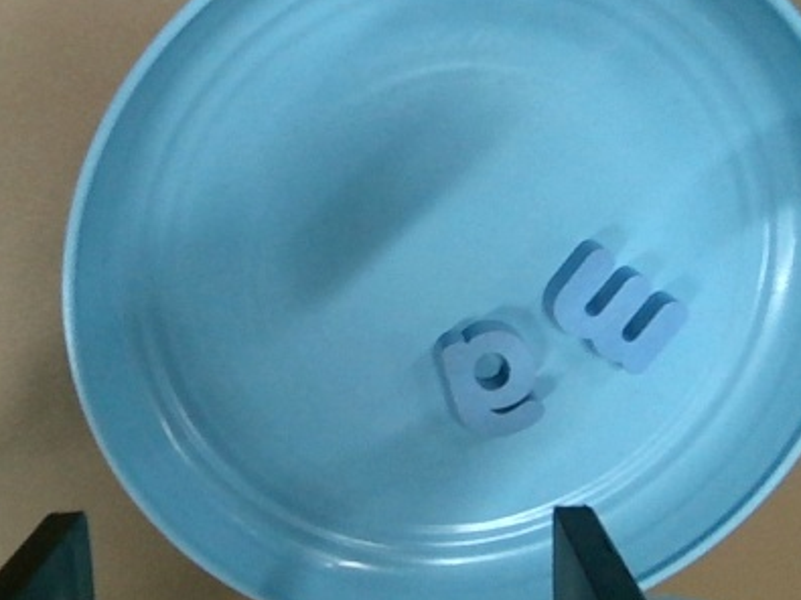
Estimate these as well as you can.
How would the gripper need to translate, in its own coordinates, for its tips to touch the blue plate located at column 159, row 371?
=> Left by 4.4cm, then up by 2.0cm, then forward by 4.1cm.
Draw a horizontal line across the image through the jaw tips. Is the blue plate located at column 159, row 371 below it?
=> No.
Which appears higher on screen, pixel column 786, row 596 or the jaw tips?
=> The jaw tips.
